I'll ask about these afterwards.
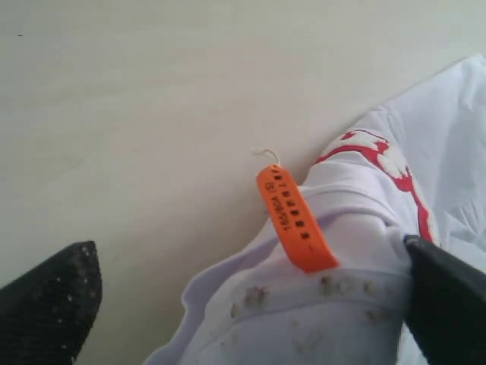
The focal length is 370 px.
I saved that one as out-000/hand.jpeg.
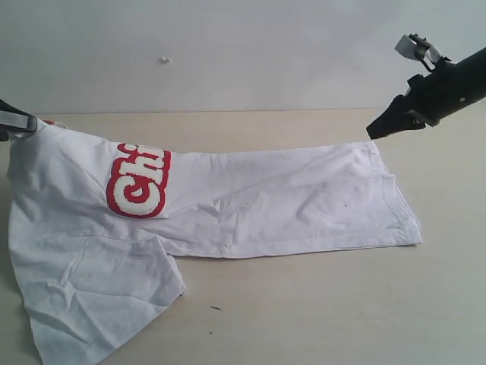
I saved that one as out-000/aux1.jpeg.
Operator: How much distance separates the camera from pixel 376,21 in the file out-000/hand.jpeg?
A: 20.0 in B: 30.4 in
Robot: A
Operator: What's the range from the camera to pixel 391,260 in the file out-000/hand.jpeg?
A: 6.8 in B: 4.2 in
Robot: B
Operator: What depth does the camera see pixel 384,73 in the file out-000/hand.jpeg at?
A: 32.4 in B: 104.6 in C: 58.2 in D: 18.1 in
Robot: D
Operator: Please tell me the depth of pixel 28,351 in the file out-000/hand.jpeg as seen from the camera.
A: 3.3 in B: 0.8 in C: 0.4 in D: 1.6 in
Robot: A
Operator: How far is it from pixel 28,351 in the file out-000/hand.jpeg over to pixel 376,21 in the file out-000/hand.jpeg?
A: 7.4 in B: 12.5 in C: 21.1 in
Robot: C
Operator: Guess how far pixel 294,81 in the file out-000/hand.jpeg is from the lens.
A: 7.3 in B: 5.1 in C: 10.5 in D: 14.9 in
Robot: D
